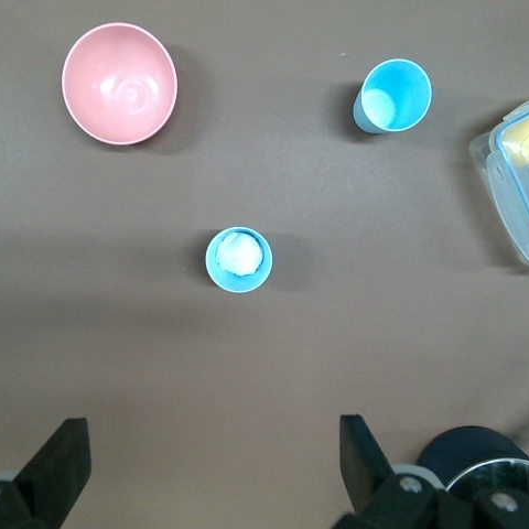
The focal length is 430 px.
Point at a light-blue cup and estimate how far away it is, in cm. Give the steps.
Position in the image: (391, 104)
Edges: (392, 60), (392, 131)
Size in the image = 131 - 60 = 71 px
True size ~ 8.4 cm
Depth = focal length * true size / size in the image = 430 * 8.4 / 71 = 50.9 cm
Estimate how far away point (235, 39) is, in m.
0.53
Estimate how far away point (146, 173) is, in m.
0.55
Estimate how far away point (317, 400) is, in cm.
59.9
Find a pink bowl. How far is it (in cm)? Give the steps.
Position in the image: (120, 79)
Edges: (119, 23), (119, 143)
Size in the image = 143 - 23 = 120 px
True size ~ 13.4 cm
Depth = focal length * true size / size in the image = 430 * 13.4 / 120 = 48.0 cm
